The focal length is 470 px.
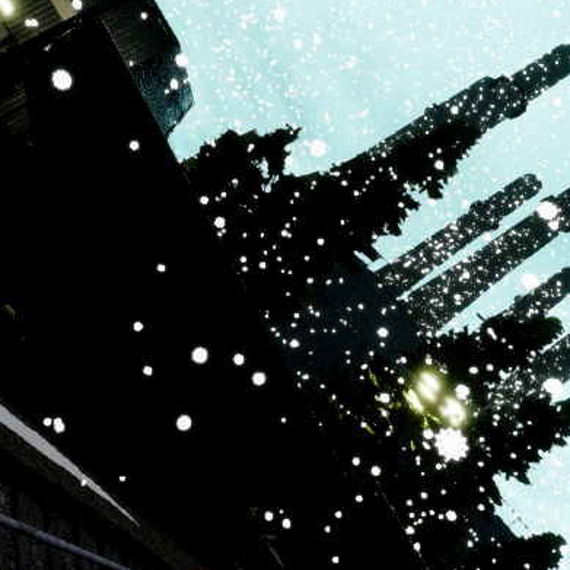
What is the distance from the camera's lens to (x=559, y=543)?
30526 millimetres

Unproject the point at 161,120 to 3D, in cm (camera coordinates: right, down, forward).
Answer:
(-704, -929, 2546)

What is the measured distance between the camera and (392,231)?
80.7ft

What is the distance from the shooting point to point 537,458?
2364 cm

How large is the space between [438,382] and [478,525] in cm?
2233

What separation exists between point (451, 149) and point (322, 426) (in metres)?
14.1

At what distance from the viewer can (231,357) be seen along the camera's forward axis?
9416 millimetres

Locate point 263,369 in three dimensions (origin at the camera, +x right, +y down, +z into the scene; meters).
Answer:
(-0.51, 1.82, 10.12)

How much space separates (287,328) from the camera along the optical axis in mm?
26439

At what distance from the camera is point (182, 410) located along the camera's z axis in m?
9.51

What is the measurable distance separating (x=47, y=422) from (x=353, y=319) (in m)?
21.0

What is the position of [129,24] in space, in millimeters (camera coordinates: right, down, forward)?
(-4836, -8056, 13756)

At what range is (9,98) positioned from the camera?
12920 millimetres

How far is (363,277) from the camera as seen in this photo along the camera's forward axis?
27517 millimetres

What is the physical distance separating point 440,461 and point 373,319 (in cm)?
769

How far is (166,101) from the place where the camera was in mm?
21668

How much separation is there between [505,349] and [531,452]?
675 cm
